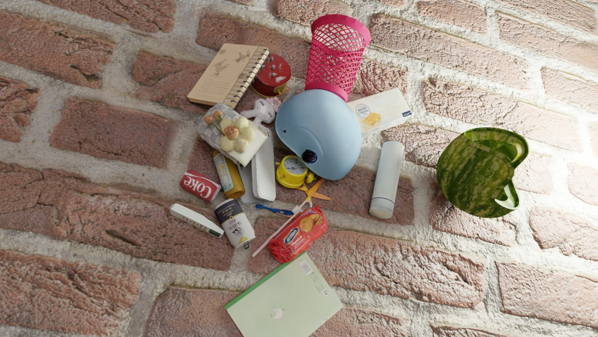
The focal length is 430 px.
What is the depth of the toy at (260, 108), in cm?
121.5
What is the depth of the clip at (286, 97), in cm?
125.4
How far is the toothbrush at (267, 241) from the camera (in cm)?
111.6
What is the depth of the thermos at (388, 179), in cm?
124.8
